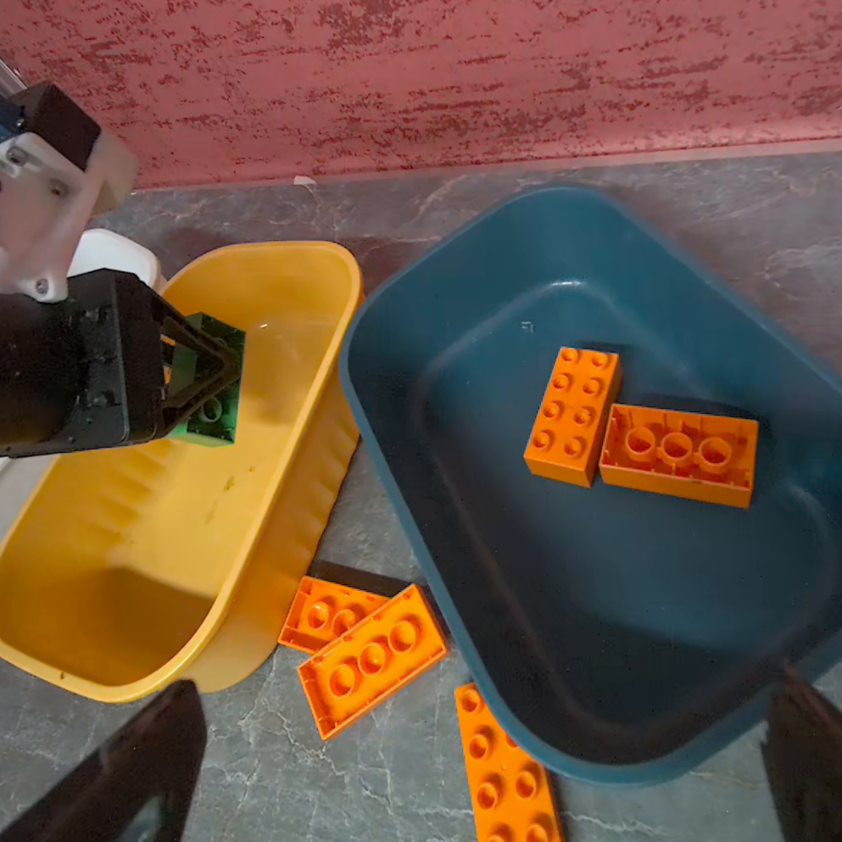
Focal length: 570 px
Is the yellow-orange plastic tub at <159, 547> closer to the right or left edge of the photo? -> left
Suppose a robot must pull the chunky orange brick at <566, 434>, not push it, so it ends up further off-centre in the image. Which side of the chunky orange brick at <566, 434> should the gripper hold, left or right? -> right
